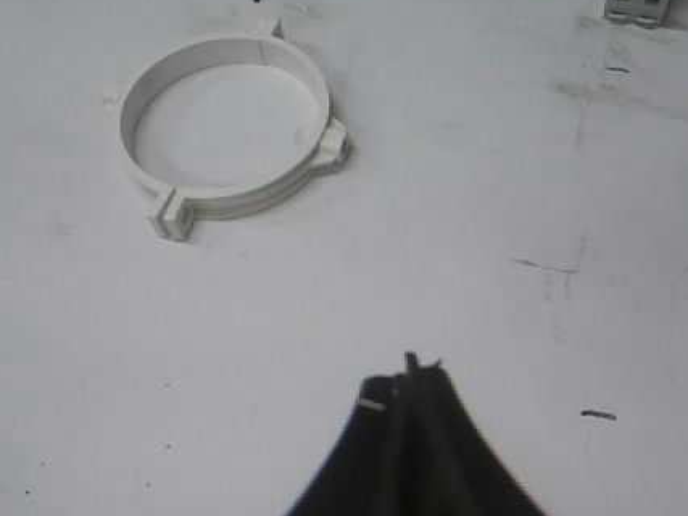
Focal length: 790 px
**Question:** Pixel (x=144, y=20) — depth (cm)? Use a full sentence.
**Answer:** Pixel (x=144, y=20) is at a depth of 51.6 cm.

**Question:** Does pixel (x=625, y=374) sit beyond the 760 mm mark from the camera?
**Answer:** no

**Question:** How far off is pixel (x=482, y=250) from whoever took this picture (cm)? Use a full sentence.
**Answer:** Pixel (x=482, y=250) sits 40.8 cm from the camera.

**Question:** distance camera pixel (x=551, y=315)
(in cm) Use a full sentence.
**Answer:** Pixel (x=551, y=315) has a depth from the camera of 38.6 cm.

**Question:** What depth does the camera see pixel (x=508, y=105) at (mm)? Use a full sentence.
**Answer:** The distance from the camera to pixel (x=508, y=105) is 455 mm.

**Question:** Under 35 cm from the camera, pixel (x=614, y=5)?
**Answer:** no

